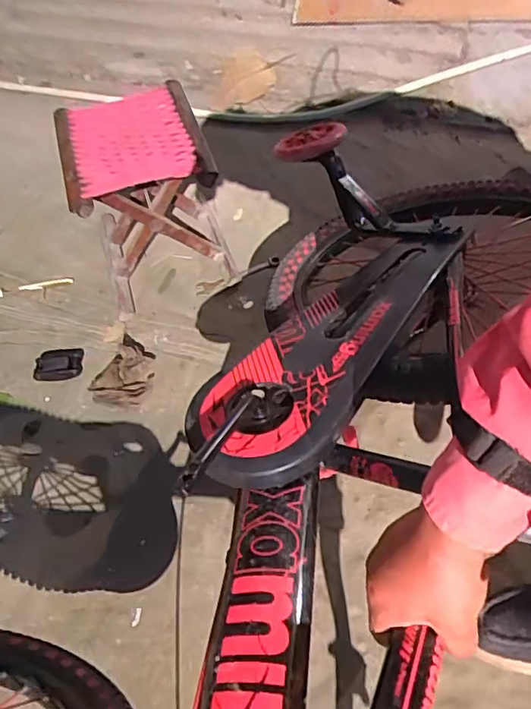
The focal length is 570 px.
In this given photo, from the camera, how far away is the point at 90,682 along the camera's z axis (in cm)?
60.1

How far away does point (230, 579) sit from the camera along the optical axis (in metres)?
0.48

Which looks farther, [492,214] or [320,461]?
[492,214]

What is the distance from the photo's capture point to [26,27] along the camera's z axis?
5.268 ft

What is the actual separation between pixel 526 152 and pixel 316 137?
762 mm

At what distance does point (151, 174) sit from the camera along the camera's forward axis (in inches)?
37.56

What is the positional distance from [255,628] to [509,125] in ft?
4.34

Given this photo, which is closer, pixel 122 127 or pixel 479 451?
pixel 479 451

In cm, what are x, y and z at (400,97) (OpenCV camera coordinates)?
(34.5, -65.4, 144.3)

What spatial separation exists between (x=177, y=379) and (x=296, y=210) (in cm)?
62.3

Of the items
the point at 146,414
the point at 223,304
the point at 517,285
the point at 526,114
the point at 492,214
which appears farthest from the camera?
the point at 526,114

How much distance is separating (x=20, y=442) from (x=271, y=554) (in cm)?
65.4

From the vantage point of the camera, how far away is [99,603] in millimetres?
818

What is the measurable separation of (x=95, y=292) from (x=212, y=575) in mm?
648

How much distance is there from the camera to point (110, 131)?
102.3 centimetres

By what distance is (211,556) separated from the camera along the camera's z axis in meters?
0.85

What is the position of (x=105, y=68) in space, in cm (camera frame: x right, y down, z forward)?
(-47.8, -85.2, 169.0)

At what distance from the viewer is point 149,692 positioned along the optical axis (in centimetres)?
74.2

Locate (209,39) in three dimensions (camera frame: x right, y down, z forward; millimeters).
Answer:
(-164, -927, 1667)

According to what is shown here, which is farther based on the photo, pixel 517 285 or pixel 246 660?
pixel 517 285

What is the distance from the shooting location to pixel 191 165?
3.147 feet

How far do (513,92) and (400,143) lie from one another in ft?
0.91

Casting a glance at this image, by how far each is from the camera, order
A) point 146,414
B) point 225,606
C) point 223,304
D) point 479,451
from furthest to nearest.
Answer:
1. point 223,304
2. point 146,414
3. point 225,606
4. point 479,451
